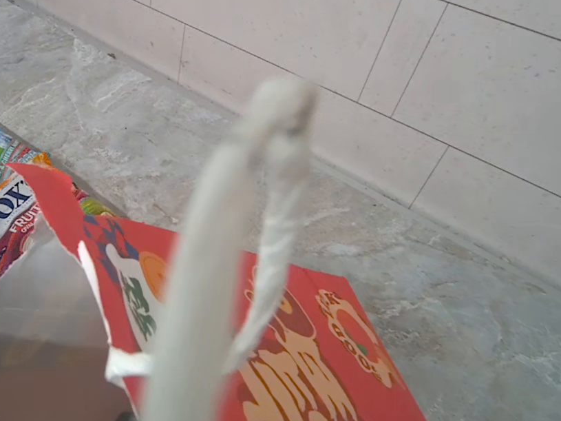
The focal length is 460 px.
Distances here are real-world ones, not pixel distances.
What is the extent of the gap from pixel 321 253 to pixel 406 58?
0.653ft

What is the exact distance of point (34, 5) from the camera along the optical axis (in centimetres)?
69.2

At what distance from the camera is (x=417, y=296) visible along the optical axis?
498 mm

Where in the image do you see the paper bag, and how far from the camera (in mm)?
(312, 372), 214 mm

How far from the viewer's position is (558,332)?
0.52 m

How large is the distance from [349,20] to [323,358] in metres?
0.37

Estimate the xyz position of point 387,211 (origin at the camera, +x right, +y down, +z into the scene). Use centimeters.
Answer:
(10.5, -0.1, 56.1)

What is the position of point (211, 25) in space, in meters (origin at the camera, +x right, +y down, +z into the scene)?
(-0.089, -0.218, 0.574)

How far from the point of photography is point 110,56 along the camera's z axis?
24.51 inches

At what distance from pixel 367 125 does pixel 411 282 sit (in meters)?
0.17

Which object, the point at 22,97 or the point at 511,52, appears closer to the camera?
the point at 511,52

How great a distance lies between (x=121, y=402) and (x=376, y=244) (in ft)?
1.04

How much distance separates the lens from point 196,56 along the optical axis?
0.61 meters

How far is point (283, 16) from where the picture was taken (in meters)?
0.53

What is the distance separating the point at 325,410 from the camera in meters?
0.20

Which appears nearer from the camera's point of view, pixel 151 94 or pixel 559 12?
pixel 559 12

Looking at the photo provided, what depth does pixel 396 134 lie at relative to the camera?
55.6cm
